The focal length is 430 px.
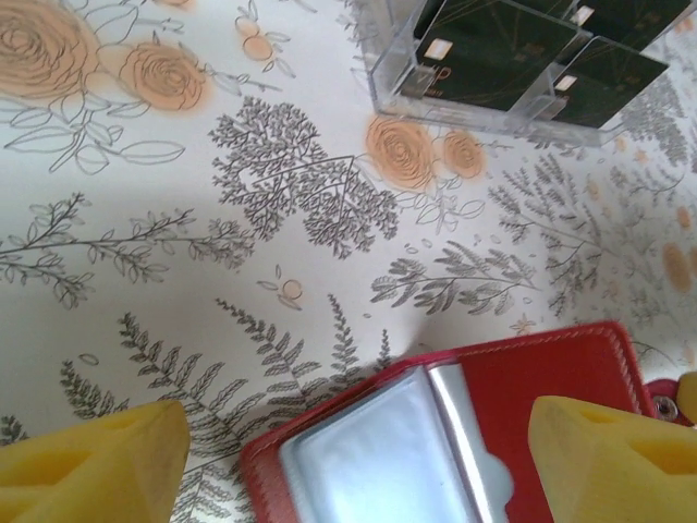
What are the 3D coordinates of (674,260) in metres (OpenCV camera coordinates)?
(0.248, -0.001, 0.323)

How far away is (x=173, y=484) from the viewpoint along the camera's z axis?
88mm

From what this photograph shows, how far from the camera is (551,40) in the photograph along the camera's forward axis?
20.8cm

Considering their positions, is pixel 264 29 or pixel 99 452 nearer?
pixel 99 452

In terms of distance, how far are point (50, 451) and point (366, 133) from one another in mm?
165

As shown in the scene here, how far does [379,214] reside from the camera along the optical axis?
0.618 feet

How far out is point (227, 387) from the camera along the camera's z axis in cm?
14.0

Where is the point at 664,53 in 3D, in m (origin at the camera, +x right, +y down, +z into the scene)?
(0.307, -0.204, 0.412)

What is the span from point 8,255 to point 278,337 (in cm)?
8.3

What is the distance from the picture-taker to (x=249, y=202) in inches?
6.25

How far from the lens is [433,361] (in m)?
0.156

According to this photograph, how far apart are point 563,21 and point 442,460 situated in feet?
0.674

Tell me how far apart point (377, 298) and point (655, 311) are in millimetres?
230

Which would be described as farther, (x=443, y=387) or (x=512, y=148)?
(x=512, y=148)

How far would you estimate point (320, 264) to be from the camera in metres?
0.168

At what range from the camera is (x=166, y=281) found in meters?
0.138

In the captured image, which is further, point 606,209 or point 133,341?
point 606,209
